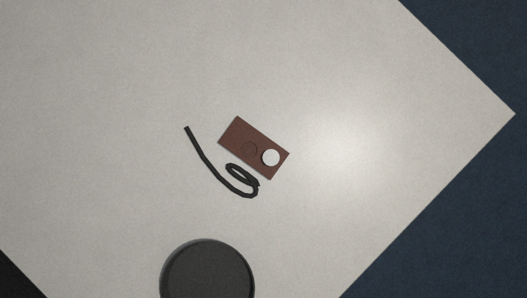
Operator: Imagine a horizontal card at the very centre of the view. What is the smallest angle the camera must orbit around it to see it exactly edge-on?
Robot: 88°
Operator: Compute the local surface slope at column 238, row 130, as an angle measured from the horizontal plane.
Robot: 0°
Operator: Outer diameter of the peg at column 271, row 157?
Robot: 2cm
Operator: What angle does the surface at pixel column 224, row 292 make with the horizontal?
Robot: 0°
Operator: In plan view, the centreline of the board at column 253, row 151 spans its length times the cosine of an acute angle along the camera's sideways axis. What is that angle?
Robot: 36°
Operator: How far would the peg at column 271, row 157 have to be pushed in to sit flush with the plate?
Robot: 1cm
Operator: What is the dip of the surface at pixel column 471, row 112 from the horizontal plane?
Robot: 0°
